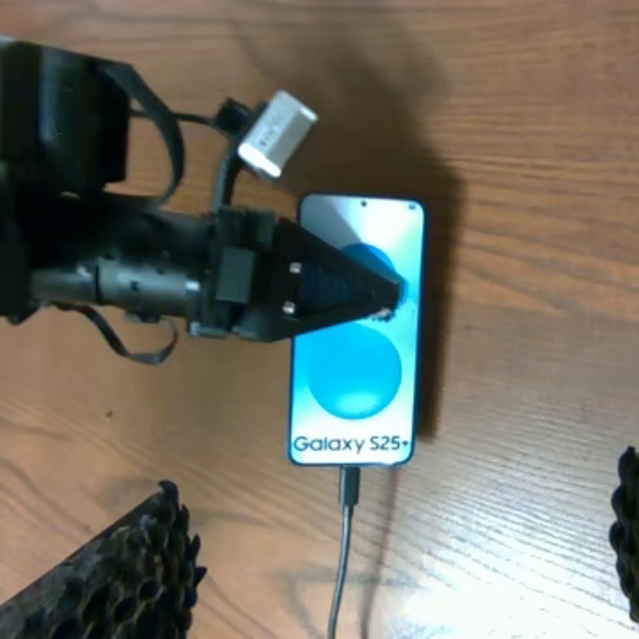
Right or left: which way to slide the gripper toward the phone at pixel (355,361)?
Left, judging by the image.
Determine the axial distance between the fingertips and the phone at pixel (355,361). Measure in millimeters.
Approximately 226 mm.
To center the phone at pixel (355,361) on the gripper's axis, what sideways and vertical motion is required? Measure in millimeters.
Move 18 mm left and 94 mm down.
